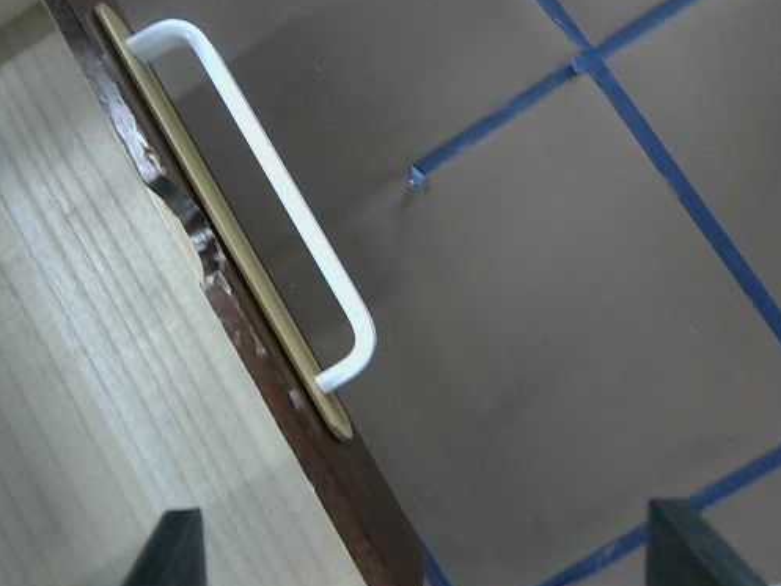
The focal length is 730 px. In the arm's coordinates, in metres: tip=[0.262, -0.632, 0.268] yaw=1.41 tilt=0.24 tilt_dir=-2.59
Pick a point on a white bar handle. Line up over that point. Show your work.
White bar handle: at (168, 33)
Where the gripper would land: (461, 395)
Gap right in the picture ≈ -0.110 m
Gap up in the picture ≈ 0.165 m
Picture right, in the arm's axes = (cos(yaw), sin(yaw)) = (cos(1.41), sin(1.41)) = (0.160, 0.987)
Picture up, in the arm's axes = (-sin(yaw), cos(yaw)) = (-0.987, 0.160)
Move = gap right * picture right + gap up * picture up = -0.110 * (0.160, 0.987) + 0.165 * (-0.987, 0.160) = (-0.180, -0.082) m
Goal = tip + move = (0.262, -0.632) + (-0.180, -0.082) = (0.082, -0.714) m
Distance to move = sqrt((-0.180)^2 + (-0.082)^2) = 0.198 m
Lined up before the move (within 0.02 m)? 0.198 >= 0.02, so no
